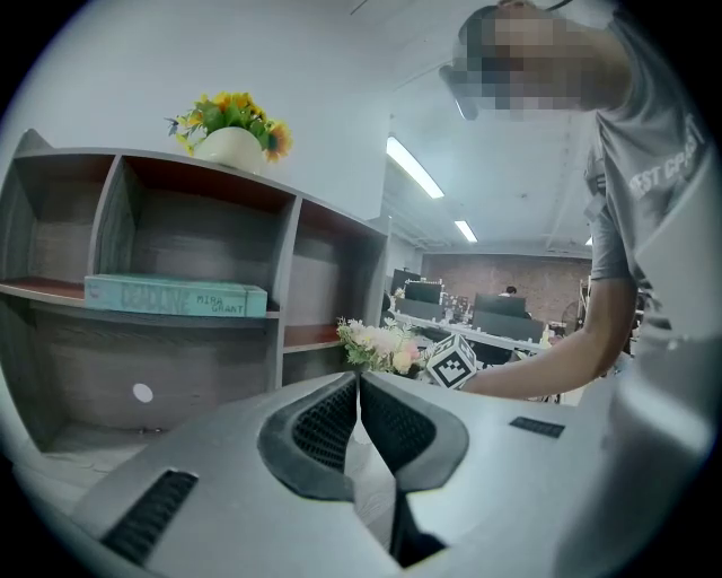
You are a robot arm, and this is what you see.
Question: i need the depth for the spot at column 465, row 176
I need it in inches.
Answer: Around 73.9 inches.

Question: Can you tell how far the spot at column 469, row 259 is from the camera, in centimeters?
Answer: Around 414.9 centimeters.

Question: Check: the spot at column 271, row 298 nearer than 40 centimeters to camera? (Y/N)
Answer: Y.

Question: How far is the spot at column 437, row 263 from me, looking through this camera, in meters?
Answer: Around 4.706 meters.

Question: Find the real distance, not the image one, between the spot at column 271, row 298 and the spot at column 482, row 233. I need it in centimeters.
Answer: Around 466.2 centimeters.

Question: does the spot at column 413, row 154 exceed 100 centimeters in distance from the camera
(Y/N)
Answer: Y.

